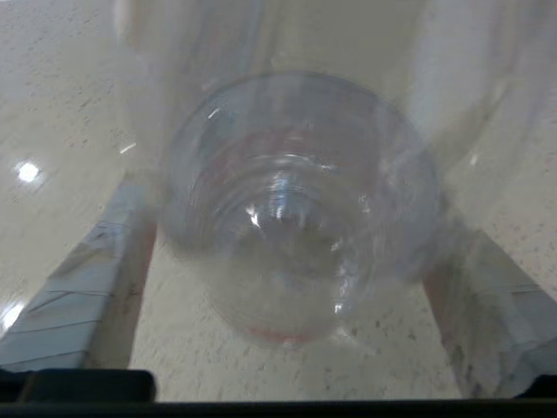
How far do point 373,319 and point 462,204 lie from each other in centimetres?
7.8

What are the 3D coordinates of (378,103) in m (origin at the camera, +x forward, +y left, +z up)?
(0.230, -0.059, 0.064)

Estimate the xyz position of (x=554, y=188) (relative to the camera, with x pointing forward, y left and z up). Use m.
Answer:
(0.227, -0.158, 0.012)

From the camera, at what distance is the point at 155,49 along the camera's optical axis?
0.798ft

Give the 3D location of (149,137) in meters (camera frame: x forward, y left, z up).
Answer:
(0.221, 0.078, 0.043)

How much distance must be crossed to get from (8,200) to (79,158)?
4.6 centimetres

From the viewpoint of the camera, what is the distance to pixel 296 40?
0.803 feet

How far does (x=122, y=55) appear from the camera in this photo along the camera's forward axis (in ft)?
0.805

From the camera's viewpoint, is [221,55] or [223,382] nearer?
[223,382]

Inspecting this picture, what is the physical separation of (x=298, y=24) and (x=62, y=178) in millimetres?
178

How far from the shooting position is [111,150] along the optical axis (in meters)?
0.221

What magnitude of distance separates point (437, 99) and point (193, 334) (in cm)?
19.4

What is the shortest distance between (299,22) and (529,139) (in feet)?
0.521

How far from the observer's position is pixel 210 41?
240mm

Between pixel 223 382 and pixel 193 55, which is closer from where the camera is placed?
pixel 223 382

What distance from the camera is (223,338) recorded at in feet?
0.604

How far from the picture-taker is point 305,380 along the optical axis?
17.8 cm

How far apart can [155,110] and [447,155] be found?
174 millimetres

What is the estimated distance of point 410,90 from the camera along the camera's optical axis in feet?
0.773

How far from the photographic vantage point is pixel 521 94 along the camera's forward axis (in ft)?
0.773
